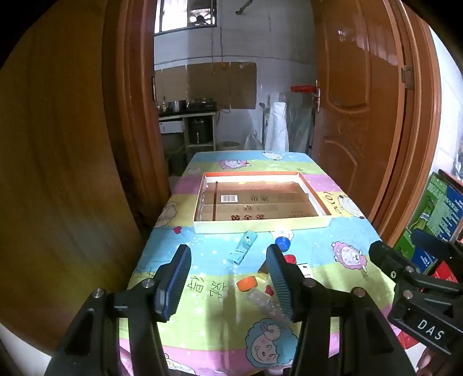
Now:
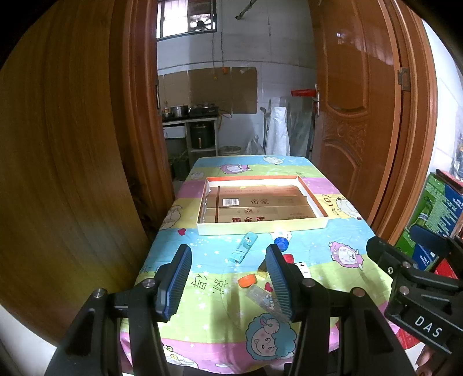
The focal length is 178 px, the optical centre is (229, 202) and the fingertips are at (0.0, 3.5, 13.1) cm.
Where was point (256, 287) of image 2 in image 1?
[257, 290]
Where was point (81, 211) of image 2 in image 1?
[67, 208]
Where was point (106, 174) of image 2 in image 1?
[95, 169]
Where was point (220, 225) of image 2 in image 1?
[217, 223]
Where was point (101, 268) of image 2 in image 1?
[90, 270]
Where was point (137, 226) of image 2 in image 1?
[129, 223]
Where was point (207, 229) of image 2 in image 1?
[204, 227]
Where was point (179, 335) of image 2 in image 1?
[174, 342]
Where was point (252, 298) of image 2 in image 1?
[252, 302]
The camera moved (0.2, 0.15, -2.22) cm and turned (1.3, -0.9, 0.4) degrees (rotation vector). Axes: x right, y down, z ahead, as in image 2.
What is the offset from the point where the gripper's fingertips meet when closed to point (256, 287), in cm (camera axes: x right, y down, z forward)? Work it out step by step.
Match in image 1: (257, 290)
Lens distortion: too large to triangulate
Estimated depth ≈ 25.3 cm
Right of the camera ≈ 4.3 cm
Down from the camera ≈ 13.2 cm
From the fingertips = (right, down, depth) − fingertips = (4.3, 13.2, 25.3) − (0.0, 3.5, 13.1) = (4.3, 9.7, 12.2) cm
Is that point where the fingertips would close? no
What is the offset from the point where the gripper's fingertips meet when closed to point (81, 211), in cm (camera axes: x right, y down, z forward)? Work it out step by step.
Match in image 1: (67, 208)
Lens distortion: too large to triangulate
Estimated depth ≈ 16.6 cm
Right of the camera ≈ -18.6 cm
Down from the camera ≈ 1.1 cm
From the fingertips = (right, down, depth) − fingertips = (-18.6, 1.1, 16.6) − (0.0, 3.5, 13.1) = (-18.6, -2.4, 3.5) cm
Is that point where the fingertips would close? no
